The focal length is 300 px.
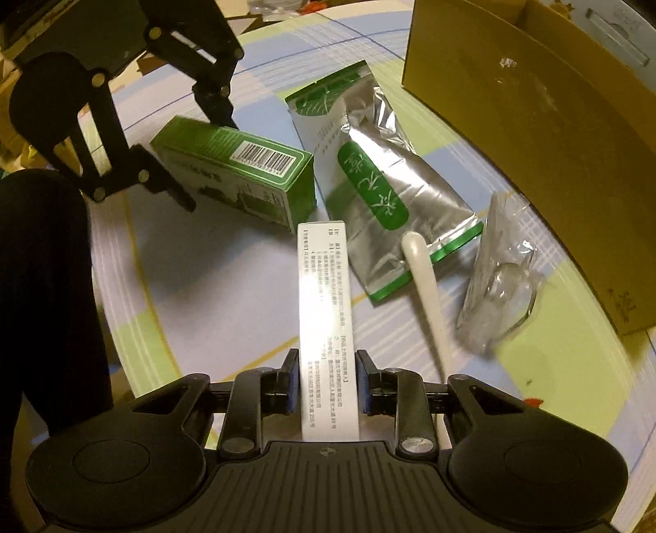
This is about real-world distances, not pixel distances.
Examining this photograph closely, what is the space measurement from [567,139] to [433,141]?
0.120 m

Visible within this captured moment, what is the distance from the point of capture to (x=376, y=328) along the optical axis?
179 mm

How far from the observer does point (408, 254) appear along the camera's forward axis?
15.9 centimetres

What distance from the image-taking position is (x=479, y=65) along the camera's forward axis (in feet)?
0.571

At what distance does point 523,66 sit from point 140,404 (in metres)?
0.272

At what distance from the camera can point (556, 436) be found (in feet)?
0.158

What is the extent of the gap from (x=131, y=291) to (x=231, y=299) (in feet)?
0.267

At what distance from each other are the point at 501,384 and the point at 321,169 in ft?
0.611

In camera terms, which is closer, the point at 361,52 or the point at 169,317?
the point at 169,317

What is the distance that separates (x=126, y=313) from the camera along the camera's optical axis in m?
0.184

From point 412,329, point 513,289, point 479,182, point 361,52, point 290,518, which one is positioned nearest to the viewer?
point 290,518

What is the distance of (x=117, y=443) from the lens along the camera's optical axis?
0.047 meters

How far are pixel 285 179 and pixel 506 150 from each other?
0.188m

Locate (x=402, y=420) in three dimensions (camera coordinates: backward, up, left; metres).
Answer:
(-0.065, -0.033, -0.018)

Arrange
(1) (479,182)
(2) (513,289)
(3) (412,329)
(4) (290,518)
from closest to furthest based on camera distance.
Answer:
(4) (290,518), (2) (513,289), (3) (412,329), (1) (479,182)

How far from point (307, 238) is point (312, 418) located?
0.079 m

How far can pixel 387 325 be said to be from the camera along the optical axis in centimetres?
18.0

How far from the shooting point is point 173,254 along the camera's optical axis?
19.6cm

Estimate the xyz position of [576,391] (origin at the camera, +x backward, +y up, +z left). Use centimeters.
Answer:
(-16.2, -8.5, -18.9)

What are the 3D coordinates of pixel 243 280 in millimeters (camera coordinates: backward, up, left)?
(-188, -1, 51)

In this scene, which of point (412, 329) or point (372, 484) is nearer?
point (372, 484)

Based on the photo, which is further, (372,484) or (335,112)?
(335,112)

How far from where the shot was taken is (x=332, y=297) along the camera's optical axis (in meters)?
0.130
